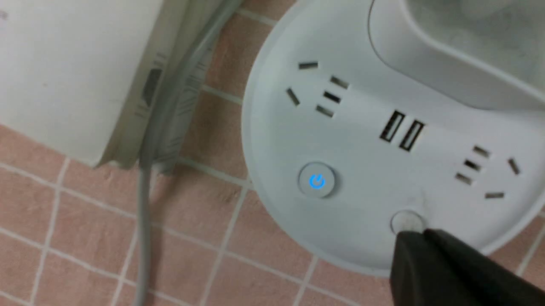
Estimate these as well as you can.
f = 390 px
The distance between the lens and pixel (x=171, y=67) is 16.9 centimeters.
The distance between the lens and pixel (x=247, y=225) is 19.9 centimeters.
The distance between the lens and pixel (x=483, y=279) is 9.1 centimeters.
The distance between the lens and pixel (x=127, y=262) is 20.9 centimeters.
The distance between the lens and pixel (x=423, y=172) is 15.7 centimeters.
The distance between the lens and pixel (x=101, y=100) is 15.4 centimeters.
